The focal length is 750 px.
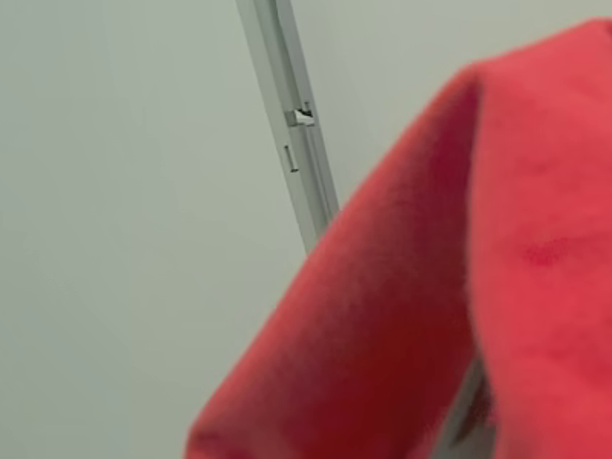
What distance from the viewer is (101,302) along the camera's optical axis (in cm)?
83.4

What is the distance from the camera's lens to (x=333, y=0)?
0.996m

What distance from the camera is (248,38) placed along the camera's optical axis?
959 mm

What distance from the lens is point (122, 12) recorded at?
0.845 m

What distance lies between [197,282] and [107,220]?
0.421 feet

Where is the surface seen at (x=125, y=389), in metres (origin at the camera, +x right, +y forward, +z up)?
(-0.182, 0.855, -0.170)

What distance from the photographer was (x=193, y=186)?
2.979 ft

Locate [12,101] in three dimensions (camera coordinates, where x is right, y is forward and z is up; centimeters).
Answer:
(-25.4, 77.1, 11.4)

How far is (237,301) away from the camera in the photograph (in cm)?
95.3

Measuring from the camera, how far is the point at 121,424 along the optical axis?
33.46 inches

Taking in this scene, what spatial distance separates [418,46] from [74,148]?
0.404 metres

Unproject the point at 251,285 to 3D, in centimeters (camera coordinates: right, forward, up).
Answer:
(-6.3, 97.1, -7.0)

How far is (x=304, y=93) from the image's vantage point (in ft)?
3.487

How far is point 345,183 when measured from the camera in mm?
1060

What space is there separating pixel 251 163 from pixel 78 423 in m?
0.347
